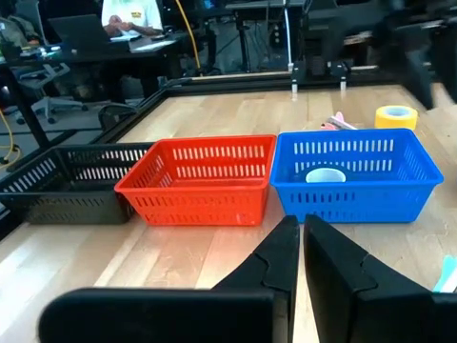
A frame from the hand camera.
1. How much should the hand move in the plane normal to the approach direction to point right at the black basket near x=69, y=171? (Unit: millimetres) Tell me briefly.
Shift 289 millimetres left and 84 millimetres down.
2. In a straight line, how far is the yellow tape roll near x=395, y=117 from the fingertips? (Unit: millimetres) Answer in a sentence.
The yellow tape roll near x=395, y=117 is located 391 millimetres from the end effector's fingertips.
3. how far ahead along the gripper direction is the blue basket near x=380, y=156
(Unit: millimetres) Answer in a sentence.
Along where the gripper points, the separation between its tips and the blue basket near x=380, y=156 is 262 millimetres.
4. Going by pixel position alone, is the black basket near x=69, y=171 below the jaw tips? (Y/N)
N.
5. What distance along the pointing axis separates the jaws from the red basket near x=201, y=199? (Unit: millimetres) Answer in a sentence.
For the fingertips to be even with the red basket near x=201, y=199, the arm must advance 175 millimetres.
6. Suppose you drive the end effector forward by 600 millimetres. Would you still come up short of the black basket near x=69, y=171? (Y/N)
N
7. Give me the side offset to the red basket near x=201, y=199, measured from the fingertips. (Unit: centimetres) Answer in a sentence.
For the fingers to line up with the red basket near x=201, y=199, the hand should shift 7.7 centimetres left.
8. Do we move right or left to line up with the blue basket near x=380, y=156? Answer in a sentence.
Measured against the claw, the blue basket near x=380, y=156 lies right.
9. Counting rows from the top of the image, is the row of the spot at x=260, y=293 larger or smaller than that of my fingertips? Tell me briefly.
The row number is larger for the spot at x=260, y=293.
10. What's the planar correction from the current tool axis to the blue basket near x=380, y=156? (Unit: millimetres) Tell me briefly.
Move 122 millimetres right and 51 millimetres down.
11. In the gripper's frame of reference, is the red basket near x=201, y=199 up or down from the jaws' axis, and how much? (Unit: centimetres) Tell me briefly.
The gripper should go 6.8 centimetres down.
